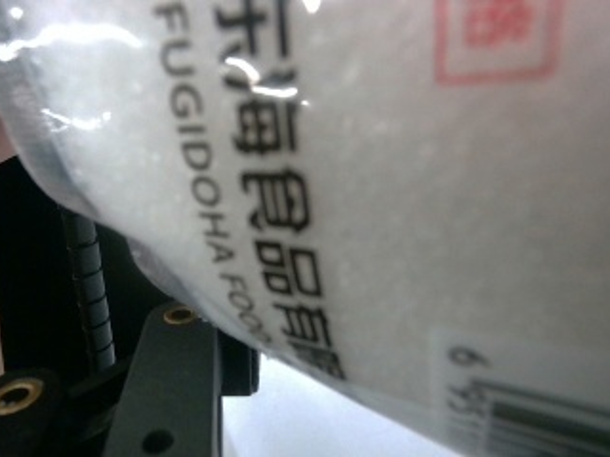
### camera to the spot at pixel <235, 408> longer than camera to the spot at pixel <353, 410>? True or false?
true

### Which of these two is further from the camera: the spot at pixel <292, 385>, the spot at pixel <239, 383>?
The spot at pixel <292, 385> is further away.

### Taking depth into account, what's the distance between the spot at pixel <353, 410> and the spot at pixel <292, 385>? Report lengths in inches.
It comes to 2.1 inches.

